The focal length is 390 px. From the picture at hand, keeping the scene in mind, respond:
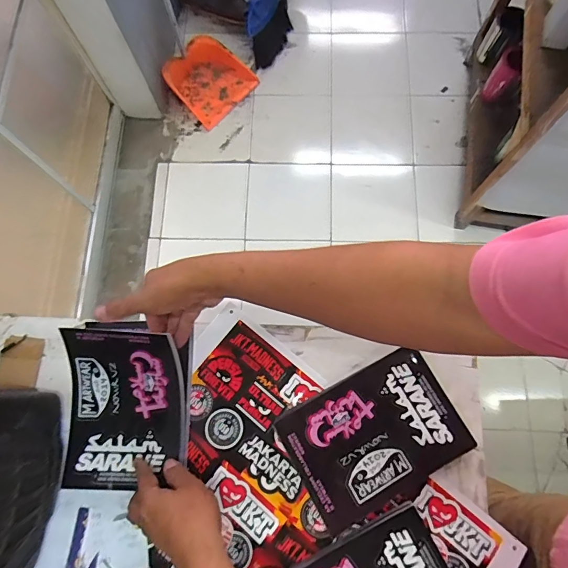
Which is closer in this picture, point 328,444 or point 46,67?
point 328,444

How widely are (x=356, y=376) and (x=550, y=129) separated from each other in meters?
0.750

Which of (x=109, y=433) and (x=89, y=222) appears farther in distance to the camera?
(x=89, y=222)

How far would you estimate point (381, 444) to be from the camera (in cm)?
50.0

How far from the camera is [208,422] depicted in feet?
1.736

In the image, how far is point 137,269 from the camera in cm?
140.1

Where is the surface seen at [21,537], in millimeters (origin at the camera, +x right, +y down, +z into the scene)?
(-290, 280, 435)

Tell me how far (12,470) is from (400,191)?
140.3 centimetres

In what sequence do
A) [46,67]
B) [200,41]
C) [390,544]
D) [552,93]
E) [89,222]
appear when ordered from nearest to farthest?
1. [390,544]
2. [552,93]
3. [46,67]
4. [89,222]
5. [200,41]

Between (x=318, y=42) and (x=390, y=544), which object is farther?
(x=318, y=42)

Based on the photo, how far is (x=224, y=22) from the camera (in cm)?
166.9

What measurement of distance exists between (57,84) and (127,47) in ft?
0.805

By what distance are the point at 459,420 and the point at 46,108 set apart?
1.395 metres

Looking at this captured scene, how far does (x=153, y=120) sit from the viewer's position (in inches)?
60.20

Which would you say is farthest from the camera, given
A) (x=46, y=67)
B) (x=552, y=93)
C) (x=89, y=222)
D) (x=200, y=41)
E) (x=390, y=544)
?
(x=200, y=41)

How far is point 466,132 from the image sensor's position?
146.6cm

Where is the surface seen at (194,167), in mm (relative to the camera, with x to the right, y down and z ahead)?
(-338, -436, 1483)

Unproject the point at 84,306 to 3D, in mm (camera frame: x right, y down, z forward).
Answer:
(-653, 73, 1290)

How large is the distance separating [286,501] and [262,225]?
1073 millimetres

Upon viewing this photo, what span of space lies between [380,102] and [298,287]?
4.665 ft

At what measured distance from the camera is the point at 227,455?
51.7cm

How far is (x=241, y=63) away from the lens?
1553 millimetres

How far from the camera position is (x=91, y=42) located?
122.4cm
